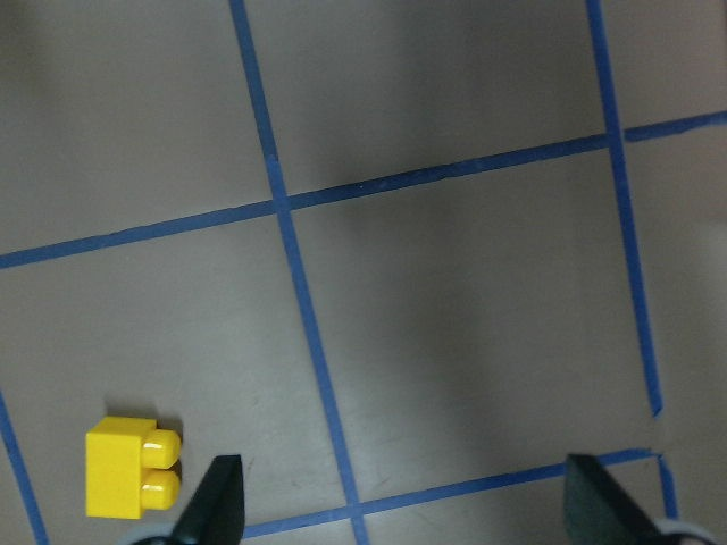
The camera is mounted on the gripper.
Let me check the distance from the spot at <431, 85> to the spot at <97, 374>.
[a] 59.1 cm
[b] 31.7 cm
b
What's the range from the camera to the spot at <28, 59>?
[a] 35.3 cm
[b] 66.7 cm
a
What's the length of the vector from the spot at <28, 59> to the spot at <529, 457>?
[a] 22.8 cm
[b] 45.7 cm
b
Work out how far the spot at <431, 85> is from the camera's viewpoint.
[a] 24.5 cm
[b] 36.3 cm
b
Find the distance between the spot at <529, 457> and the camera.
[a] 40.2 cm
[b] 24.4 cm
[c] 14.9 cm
a
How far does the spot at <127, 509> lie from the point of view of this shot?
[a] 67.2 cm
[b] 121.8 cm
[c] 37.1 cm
c
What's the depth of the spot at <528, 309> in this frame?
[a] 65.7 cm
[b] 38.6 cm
b
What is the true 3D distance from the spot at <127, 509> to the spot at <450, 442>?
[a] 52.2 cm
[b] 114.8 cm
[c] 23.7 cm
c
